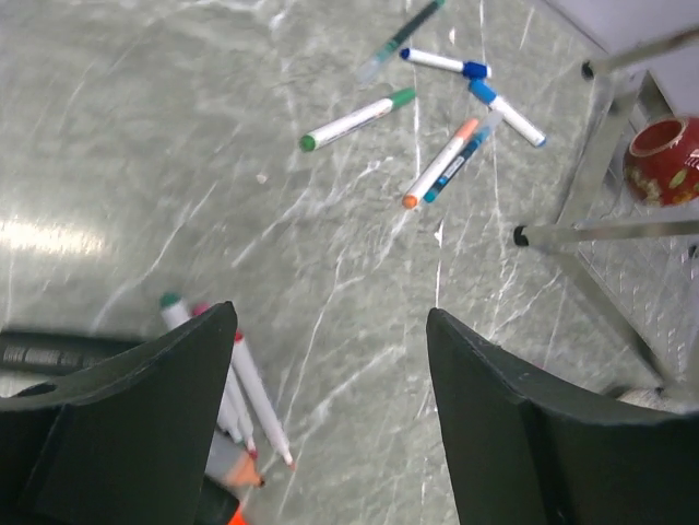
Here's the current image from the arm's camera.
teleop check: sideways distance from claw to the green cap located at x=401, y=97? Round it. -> 5 cm to the right
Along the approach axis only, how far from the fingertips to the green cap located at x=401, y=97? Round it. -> 26 cm
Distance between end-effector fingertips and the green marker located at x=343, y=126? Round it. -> 23 cm
